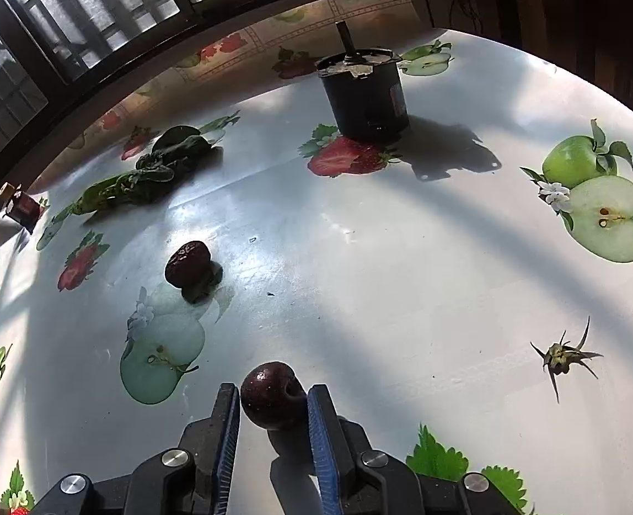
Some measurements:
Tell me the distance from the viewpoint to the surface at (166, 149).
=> ~30.3 centimeters
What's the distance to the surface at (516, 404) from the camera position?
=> ~10.2 centimeters
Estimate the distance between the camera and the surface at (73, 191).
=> ~45.2 centimeters
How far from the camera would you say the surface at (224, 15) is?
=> ~85.8 centimeters
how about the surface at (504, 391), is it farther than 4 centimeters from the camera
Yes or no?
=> yes
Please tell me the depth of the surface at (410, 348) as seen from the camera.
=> ~13.1 centimeters
